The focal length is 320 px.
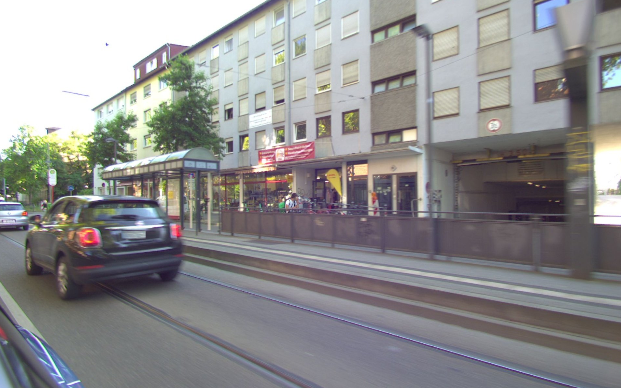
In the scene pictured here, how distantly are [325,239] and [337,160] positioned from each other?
10.0m

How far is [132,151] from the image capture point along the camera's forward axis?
40248 mm

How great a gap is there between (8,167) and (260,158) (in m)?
54.3

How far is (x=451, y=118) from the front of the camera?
15.1 m

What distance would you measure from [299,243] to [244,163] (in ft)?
56.0

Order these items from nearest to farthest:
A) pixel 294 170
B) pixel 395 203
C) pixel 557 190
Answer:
1. pixel 395 203
2. pixel 294 170
3. pixel 557 190

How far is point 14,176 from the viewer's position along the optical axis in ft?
174

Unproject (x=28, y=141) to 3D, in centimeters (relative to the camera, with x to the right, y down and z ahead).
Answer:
(-4736, -860, 5374)

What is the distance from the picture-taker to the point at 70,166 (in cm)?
6793

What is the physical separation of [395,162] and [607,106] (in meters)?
8.19

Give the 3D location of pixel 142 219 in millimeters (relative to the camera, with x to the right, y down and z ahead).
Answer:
(-2406, 356, 4606)

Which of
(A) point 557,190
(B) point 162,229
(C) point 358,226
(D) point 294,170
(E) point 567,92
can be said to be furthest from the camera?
(A) point 557,190

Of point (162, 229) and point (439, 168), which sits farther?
point (439, 168)

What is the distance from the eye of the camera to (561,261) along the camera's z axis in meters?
5.32

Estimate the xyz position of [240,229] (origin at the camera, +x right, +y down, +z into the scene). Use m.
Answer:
(-2.32, 1.13, 10.67)

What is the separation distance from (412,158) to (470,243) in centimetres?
1069

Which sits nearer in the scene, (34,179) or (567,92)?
(567,92)

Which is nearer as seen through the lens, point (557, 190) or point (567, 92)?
point (567, 92)

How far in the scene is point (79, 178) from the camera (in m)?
63.5

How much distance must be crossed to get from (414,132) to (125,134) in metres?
30.0

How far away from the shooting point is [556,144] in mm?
16258

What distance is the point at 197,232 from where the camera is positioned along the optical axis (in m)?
5.15

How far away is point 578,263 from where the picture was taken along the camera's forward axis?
497cm
